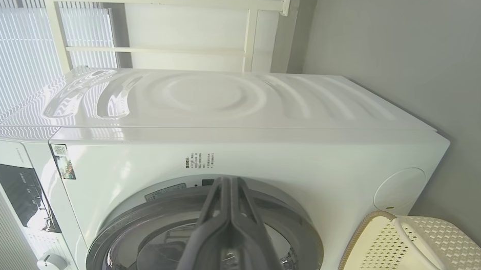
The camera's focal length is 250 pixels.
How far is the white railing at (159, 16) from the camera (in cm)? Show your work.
Physical size: about 93.1 cm
Opposite edges: (47, 16), (257, 16)
Size in pixels = 257 - 47 = 210 px
Distance from the camera = focal length * physical size / size in pixels = 250 * 93.1 / 210 = 110.8 cm
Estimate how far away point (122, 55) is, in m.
1.288
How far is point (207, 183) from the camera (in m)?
0.441
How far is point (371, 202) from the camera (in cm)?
50.8
